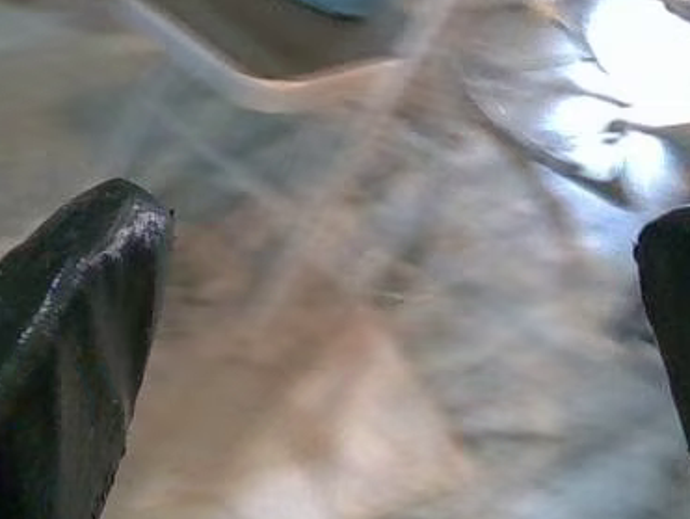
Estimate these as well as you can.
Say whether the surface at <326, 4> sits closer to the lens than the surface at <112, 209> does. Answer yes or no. no
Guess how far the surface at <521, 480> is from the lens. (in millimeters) 999
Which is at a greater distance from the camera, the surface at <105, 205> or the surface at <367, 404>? surface at <367, 404>
